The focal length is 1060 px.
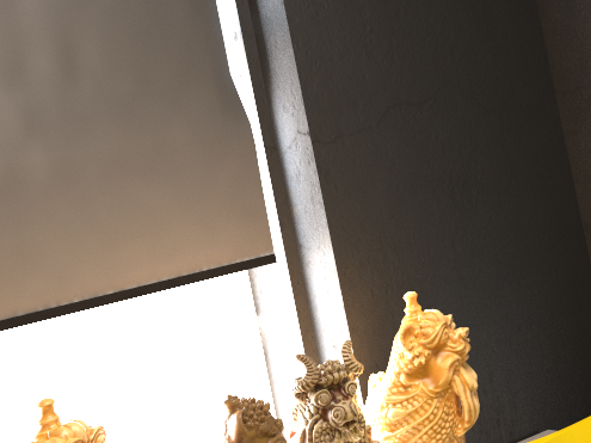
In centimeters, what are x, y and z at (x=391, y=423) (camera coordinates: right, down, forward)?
(26, 55, 295)

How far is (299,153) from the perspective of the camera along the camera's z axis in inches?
134

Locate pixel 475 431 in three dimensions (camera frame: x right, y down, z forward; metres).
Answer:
(0.61, 0.70, 3.60)

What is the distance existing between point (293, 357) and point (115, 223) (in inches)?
31.3

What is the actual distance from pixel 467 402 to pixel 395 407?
20 cm

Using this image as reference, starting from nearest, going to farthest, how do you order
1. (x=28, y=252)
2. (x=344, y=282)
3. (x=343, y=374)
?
1. (x=343, y=374)
2. (x=28, y=252)
3. (x=344, y=282)

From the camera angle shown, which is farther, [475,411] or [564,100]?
[564,100]

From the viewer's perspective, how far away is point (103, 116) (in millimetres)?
3215

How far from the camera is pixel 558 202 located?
12.7ft

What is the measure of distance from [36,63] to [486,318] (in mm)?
1718

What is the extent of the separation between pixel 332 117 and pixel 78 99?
2.62 ft

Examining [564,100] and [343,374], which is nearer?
[343,374]

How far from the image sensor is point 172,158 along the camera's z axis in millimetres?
3318

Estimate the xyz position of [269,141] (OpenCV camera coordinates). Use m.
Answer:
(-0.09, -0.27, 3.51)

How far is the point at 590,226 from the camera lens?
390 centimetres

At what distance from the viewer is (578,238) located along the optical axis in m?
3.91

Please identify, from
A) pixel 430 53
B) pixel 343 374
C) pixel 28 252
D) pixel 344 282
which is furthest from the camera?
pixel 430 53

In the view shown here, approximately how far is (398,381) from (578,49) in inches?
60.4

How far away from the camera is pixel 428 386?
2.92 m

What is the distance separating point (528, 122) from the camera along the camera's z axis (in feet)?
12.5

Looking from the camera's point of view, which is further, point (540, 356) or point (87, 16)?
point (540, 356)

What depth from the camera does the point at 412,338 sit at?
294 centimetres

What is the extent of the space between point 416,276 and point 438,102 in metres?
0.61
